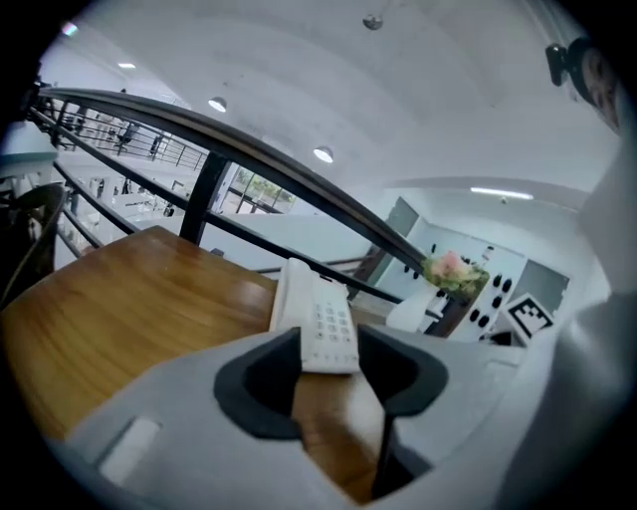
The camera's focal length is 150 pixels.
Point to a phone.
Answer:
[324, 320]
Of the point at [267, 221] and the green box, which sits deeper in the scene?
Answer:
Not in view
